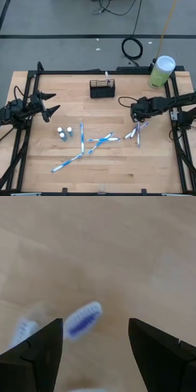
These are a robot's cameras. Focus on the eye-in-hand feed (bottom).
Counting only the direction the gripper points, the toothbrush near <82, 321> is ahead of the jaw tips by 2.0 cm.
